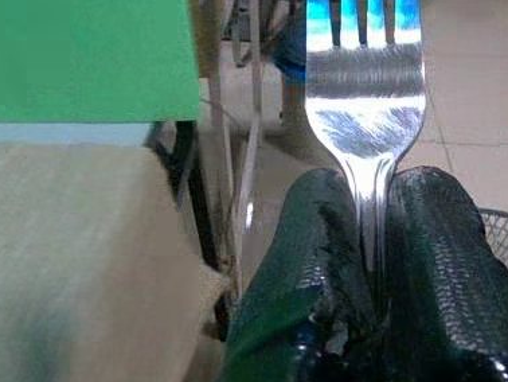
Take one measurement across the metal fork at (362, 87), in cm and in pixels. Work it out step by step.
Actual size ≈ 2.5 cm
Endpoints: (305, 87), (424, 87)
Apparent size = 424 - 305 = 119 px
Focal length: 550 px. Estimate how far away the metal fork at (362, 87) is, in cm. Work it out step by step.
Depth = focal length × actual size / apparent size = 550 × 2.5 / 119 = 11.6 cm
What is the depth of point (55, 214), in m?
0.296
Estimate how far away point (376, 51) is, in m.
0.114
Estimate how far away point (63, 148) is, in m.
0.339
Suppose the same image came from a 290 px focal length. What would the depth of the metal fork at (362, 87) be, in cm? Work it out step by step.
Depth = focal length × actual size / apparent size = 290 × 2.5 / 119 = 6.1 cm
